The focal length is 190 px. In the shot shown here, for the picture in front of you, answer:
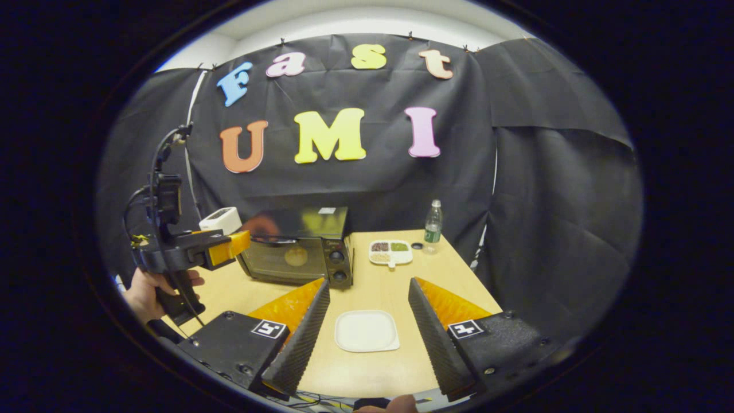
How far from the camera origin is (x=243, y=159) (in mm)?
759

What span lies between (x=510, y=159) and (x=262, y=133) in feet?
4.282

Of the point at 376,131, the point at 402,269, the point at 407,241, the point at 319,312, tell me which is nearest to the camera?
the point at 319,312

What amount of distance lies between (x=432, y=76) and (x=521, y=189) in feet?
2.849

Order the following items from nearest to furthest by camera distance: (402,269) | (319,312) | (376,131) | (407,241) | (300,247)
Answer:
(319,312), (300,247), (402,269), (407,241), (376,131)

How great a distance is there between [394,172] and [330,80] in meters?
0.676

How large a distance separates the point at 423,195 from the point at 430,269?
0.481 m

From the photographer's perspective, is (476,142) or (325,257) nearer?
(325,257)

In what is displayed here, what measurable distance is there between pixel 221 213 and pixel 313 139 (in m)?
0.591

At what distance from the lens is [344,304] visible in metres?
0.417

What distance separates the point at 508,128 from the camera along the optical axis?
2.263ft

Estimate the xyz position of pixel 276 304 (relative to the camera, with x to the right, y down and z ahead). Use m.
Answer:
(-0.062, 0.071, 0.096)

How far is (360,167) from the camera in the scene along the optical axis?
2.828 feet

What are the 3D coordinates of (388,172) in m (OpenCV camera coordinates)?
(0.094, -0.202, 0.859)

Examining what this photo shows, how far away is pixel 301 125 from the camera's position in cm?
77.7

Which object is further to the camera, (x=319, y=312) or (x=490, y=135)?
(x=490, y=135)

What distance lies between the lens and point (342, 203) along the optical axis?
886 millimetres

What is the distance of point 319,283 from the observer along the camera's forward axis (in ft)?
0.454

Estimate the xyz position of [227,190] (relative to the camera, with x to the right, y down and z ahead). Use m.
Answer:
(-0.746, -0.121, 0.756)

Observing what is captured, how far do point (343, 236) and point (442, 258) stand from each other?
376 millimetres

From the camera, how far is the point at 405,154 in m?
0.846

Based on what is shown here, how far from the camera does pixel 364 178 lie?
0.867m

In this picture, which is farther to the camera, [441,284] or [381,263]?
[381,263]
